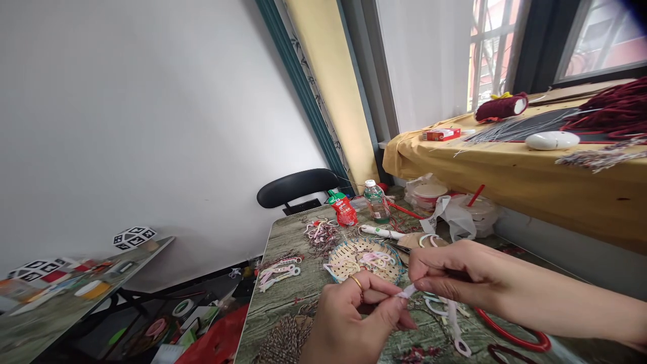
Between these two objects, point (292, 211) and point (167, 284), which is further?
point (167, 284)

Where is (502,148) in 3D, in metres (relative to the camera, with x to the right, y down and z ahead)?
(0.341, -0.087, 0.305)

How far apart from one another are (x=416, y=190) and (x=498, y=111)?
0.36 m

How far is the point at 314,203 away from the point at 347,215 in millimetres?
543

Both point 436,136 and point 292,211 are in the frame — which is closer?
point 436,136

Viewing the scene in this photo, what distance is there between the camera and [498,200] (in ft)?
1.19

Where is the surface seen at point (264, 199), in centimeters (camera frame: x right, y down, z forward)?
(-32.6, 12.7, 87.5)

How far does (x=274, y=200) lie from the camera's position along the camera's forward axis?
0.91m

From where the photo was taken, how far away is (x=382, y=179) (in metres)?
0.82

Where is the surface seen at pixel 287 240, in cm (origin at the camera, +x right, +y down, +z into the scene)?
(-14.6, 31.0, 64.2)

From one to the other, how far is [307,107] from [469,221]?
31.64 inches

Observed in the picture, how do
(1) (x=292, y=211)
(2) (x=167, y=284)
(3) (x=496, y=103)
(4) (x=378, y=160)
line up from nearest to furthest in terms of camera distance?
1. (3) (x=496, y=103)
2. (4) (x=378, y=160)
3. (1) (x=292, y=211)
4. (2) (x=167, y=284)

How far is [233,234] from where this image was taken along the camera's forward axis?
1.14m

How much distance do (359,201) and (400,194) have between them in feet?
0.63

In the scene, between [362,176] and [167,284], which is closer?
[362,176]

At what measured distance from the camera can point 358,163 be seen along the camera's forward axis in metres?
0.72

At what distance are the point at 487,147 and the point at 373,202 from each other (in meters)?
0.32

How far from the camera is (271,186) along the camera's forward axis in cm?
86.5

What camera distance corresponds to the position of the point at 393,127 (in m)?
0.59

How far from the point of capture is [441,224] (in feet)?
1.61

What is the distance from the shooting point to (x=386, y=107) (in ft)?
1.84

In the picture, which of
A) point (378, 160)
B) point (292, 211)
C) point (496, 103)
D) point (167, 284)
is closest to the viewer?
point (496, 103)

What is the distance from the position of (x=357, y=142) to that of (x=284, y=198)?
585 millimetres
